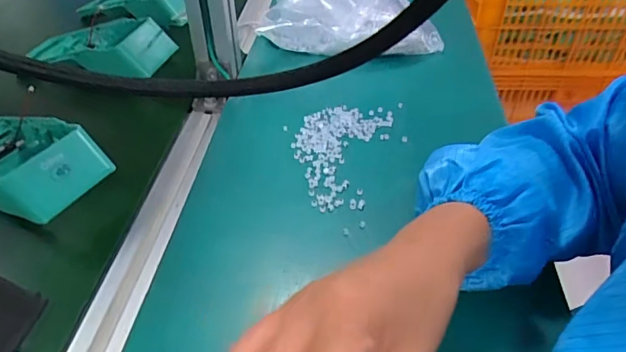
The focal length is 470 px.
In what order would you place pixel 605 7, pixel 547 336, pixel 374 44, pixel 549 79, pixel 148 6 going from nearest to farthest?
pixel 374 44 < pixel 547 336 < pixel 148 6 < pixel 605 7 < pixel 549 79

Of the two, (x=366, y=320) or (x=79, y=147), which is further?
(x=79, y=147)

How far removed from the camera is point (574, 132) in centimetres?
34.0

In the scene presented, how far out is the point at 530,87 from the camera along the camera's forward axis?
1.23 meters

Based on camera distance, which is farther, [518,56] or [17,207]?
[518,56]

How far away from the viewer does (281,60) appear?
1.918 ft

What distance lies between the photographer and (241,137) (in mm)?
464

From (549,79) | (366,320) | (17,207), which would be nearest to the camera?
(366,320)

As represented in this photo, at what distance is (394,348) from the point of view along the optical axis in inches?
9.06

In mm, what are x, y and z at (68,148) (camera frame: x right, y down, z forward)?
(-201, -23, 392)

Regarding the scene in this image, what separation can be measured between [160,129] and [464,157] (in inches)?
12.89

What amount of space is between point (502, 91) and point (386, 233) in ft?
3.28

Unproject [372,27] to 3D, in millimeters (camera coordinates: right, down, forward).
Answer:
(74, -184, 578)

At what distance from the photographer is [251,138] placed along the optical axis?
1.511ft

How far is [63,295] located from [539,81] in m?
1.21

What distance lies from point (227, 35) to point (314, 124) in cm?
13.5

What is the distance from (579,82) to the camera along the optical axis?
1.20 m

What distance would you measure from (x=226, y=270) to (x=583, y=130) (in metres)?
0.28

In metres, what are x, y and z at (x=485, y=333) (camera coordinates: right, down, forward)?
(0.114, 0.103, 0.312)

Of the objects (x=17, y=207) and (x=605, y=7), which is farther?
(x=605, y=7)

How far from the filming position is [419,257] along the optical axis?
10.20 inches

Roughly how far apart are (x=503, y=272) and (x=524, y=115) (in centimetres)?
108.4

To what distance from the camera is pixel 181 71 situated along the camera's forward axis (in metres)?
0.61
